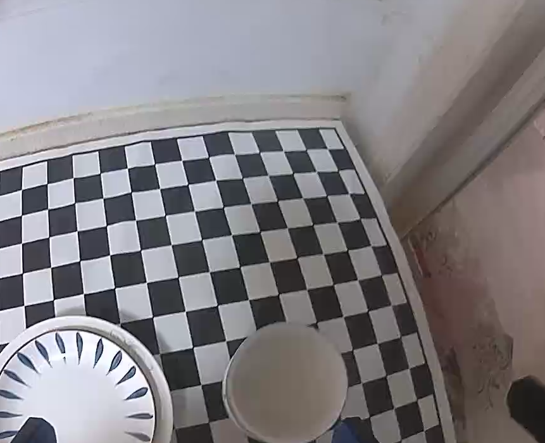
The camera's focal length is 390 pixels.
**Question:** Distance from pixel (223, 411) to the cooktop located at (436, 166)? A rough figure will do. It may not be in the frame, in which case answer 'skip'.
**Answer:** skip

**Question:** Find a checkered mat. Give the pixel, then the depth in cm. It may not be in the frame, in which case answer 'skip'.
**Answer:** (189, 212), 49 cm

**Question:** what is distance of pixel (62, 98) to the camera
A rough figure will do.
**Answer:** 45 cm

